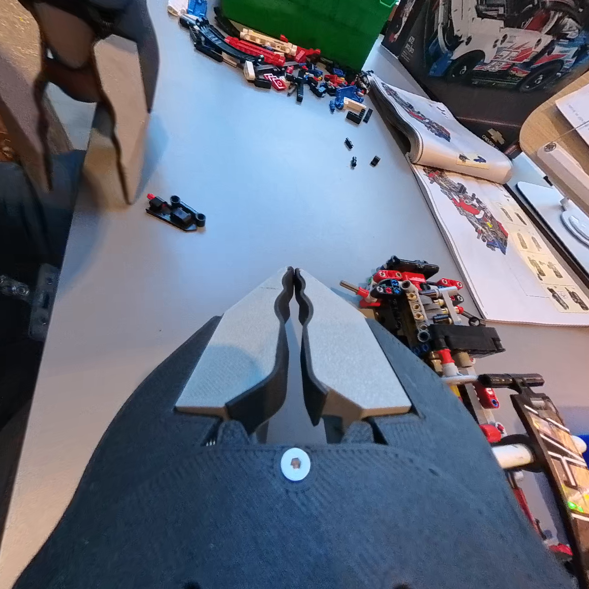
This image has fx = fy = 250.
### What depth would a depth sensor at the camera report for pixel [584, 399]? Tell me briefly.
Estimated at 0.234 m.

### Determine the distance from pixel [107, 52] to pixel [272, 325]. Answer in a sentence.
That's roughly 0.210 m.

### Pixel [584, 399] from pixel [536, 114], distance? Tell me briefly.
Estimated: 0.407 m.

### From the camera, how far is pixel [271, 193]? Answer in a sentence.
The camera is 0.245 m from pixel [271, 193].

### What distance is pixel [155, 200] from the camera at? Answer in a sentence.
It's roughly 0.190 m from the lens.

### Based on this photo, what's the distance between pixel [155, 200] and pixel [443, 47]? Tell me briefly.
About 0.711 m, straight-line.

